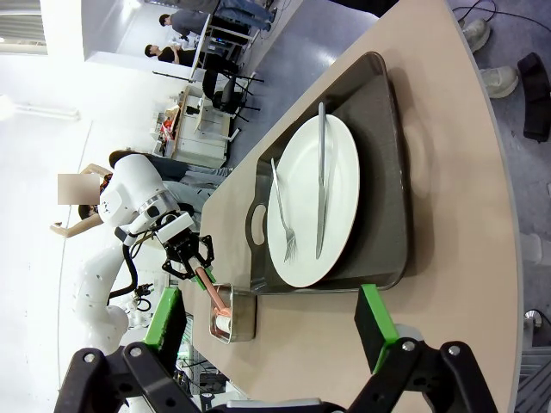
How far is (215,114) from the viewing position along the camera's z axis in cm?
464.3

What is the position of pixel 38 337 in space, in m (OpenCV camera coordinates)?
(-4.043, 2.134, 3.856)

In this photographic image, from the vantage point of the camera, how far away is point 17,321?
3.684 meters

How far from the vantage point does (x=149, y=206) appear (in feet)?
2.004

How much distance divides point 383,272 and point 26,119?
238.35 inches

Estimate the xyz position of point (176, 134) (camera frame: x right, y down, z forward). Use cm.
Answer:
(-143.4, -111.2, 423.9)

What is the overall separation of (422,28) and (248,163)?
22.73 inches

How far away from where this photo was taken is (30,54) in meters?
3.369

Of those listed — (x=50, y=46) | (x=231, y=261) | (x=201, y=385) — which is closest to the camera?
(x=231, y=261)

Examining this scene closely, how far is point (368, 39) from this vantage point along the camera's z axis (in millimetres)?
402

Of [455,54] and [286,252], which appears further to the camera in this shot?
[286,252]

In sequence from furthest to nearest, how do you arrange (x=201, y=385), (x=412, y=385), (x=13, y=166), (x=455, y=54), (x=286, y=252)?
(x=13, y=166)
(x=201, y=385)
(x=286, y=252)
(x=455, y=54)
(x=412, y=385)

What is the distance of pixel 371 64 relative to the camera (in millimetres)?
356

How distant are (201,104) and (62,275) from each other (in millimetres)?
3641

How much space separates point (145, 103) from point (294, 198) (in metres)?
4.995

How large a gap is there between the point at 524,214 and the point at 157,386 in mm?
1185

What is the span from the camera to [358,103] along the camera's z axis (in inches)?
15.86

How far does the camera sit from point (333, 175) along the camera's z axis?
413 mm

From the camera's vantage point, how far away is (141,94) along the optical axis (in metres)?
4.473

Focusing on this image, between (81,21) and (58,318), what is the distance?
4648 mm

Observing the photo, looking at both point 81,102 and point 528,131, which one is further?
point 81,102

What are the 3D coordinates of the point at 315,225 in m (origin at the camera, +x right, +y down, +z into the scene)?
(0.055, 0.020, 0.440)

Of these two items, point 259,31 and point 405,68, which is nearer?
point 405,68
